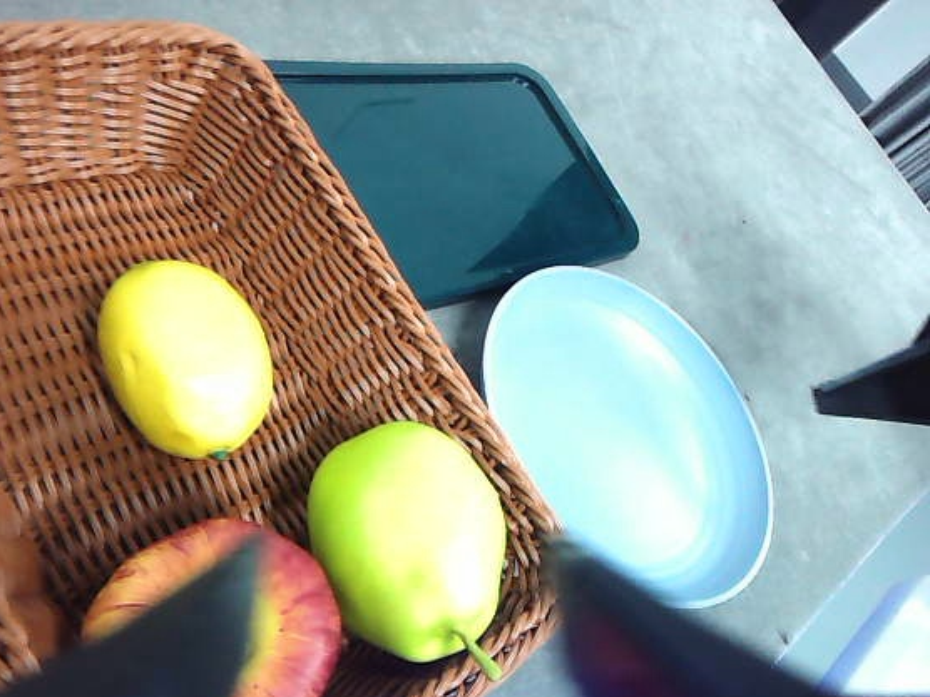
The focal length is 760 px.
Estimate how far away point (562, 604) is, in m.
0.10
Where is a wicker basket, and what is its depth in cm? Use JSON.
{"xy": [25, 119], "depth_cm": 30.2}
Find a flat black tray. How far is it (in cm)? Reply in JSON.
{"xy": [445, 166], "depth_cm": 46.2}
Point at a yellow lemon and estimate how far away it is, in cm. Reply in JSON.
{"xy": [188, 356], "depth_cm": 25.6}
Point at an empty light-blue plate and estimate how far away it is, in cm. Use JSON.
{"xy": [621, 428], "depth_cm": 44.0}
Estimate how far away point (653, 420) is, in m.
0.46
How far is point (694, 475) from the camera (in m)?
0.45
